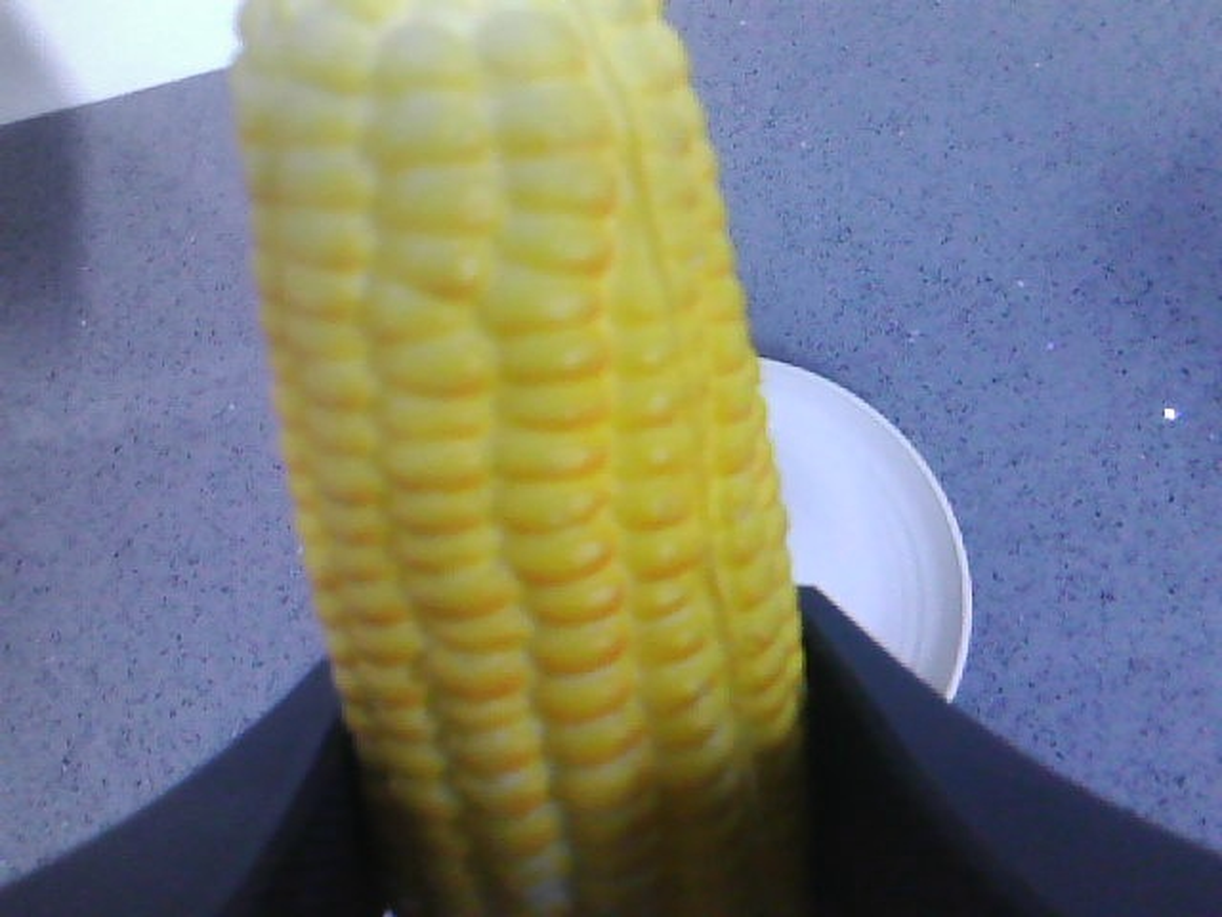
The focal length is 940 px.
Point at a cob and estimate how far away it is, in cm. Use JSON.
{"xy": [516, 367], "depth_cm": 7.6}
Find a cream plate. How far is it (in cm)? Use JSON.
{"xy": [875, 539], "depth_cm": 39.0}
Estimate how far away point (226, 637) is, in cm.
42.5
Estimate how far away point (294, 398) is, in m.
0.080
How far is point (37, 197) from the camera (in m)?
0.541
